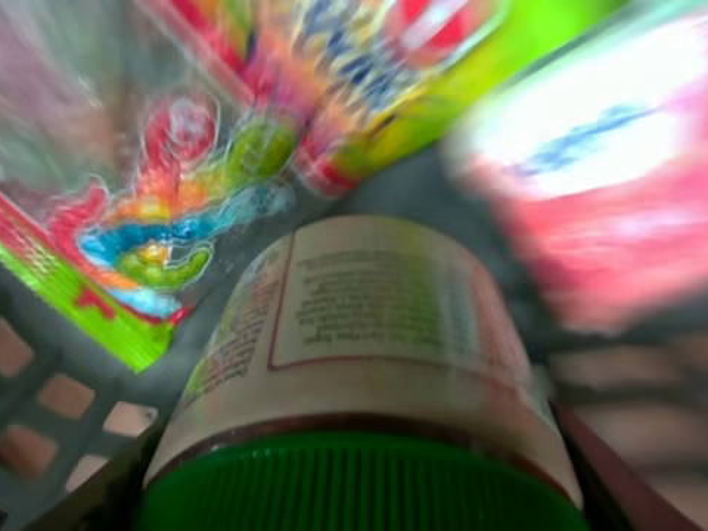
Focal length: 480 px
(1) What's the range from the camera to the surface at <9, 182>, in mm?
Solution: 127mm
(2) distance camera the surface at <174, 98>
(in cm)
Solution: 11.8cm
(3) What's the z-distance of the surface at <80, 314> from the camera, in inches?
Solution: 6.4in
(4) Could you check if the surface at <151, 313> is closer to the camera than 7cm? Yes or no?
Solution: No
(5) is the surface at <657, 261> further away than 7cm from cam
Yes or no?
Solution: Yes
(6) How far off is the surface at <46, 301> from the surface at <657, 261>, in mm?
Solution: 203mm
